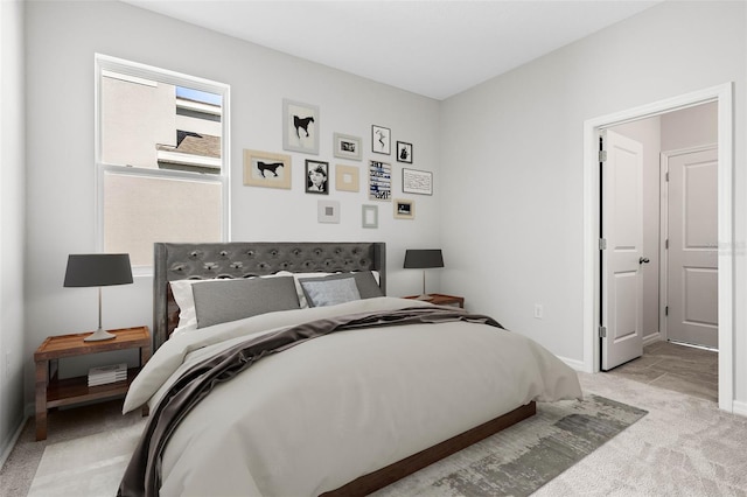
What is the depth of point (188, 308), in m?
2.781
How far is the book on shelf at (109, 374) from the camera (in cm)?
252.9
